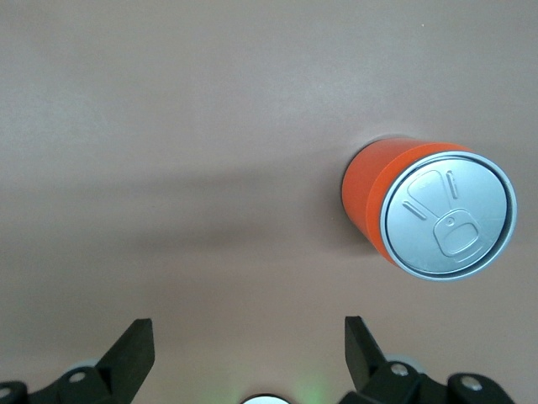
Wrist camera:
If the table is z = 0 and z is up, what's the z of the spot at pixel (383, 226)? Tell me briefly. Its height is 200 mm.
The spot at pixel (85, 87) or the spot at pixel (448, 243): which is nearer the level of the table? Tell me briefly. The spot at pixel (85, 87) is lower.
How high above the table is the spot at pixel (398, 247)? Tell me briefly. Its height is 202 mm.
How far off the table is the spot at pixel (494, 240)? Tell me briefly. Its height is 197 mm.
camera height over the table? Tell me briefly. It's 587 mm up.
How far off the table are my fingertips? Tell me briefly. I'd estimate 441 mm.
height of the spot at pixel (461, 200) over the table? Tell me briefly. It's 203 mm up.
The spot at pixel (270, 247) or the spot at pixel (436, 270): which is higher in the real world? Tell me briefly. It's the spot at pixel (436, 270).
